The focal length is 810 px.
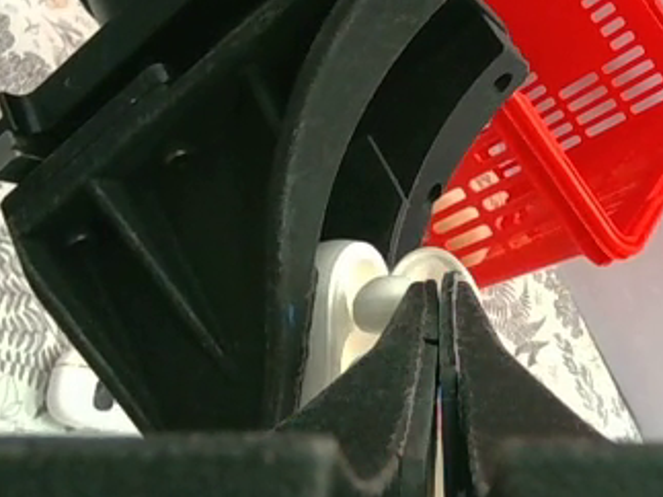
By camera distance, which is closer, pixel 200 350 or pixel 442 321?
pixel 442 321

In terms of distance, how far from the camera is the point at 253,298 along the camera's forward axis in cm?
16.0

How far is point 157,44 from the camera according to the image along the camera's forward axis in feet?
0.530

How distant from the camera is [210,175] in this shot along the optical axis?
16.6 cm

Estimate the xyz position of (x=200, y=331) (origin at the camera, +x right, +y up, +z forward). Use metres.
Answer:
(-0.025, -0.016, 0.163)

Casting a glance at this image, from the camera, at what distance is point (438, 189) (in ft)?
0.651

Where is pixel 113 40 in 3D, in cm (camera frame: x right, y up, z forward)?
(-4.2, 4.1, 16.3)

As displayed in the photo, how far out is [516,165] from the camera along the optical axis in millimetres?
488

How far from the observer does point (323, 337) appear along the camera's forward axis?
0.529ft

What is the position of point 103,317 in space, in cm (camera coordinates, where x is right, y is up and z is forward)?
(-4.6, -1.4, 17.3)

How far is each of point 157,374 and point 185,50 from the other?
6.6 cm

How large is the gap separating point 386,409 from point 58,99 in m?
0.112

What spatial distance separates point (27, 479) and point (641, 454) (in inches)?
0.99

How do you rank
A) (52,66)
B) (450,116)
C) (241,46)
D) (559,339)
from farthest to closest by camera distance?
(559,339)
(52,66)
(450,116)
(241,46)

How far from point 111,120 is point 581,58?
0.639 m

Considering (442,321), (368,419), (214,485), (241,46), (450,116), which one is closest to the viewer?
(214,485)

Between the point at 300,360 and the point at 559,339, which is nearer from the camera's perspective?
the point at 300,360

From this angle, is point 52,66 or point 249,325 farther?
point 52,66

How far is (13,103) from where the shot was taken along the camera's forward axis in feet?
0.561

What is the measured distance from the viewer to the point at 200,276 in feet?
0.547

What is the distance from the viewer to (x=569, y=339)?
806 millimetres

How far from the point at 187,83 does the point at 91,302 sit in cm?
5.1

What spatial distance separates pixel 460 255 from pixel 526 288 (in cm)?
26.7
